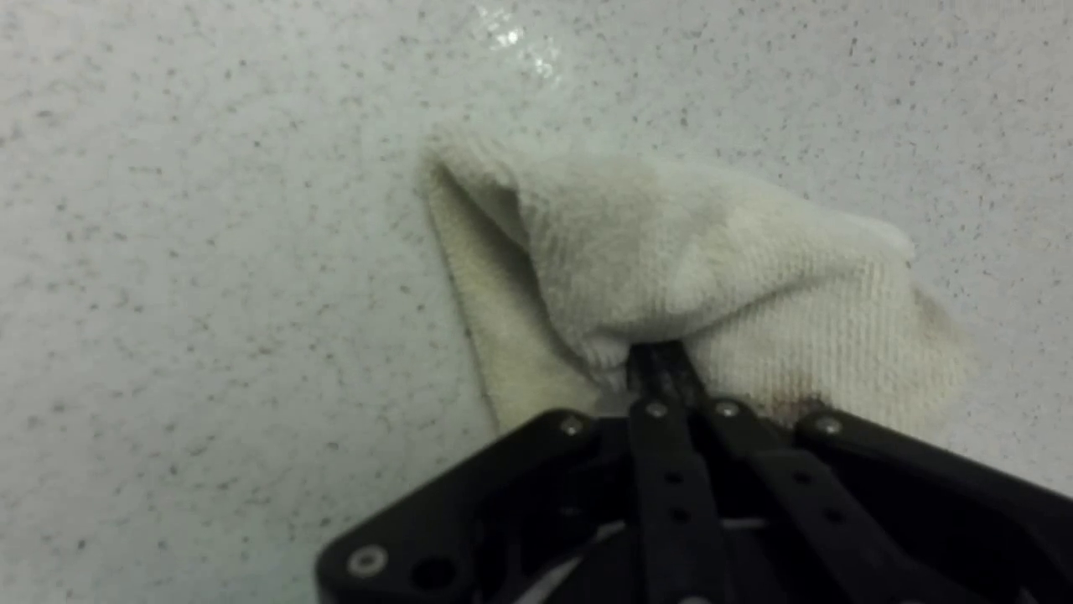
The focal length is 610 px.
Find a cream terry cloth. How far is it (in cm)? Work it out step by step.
Location: (616, 250)
Opposite edges: (453, 278), (915, 285)
Size in pixels = √((915 − 453)² + (285 − 278)²) = 462 px
Real size ≈ 11.3 cm
Distance = focal length × real size ÷ size in pixels = 610 × 11.3 ÷ 462 = 14.9 cm
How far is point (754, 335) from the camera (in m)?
0.152
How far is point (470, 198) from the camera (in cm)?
15.1
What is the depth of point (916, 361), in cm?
15.3
